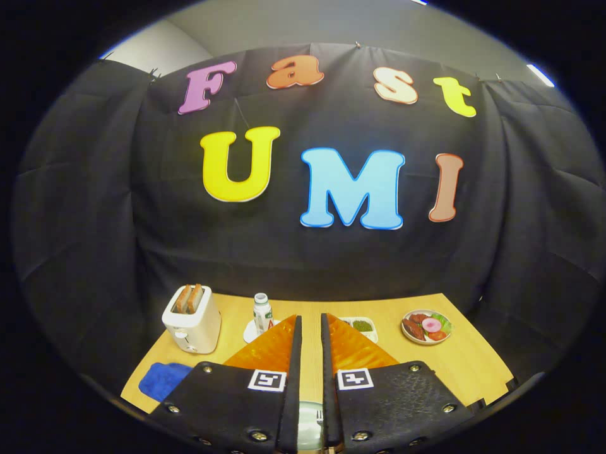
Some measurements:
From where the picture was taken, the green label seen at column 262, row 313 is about 46.9 centimeters away.
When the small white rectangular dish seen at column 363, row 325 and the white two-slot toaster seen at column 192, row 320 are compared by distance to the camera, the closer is the white two-slot toaster.
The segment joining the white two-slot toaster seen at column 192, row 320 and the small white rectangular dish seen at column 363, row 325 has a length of 55.9 centimeters.
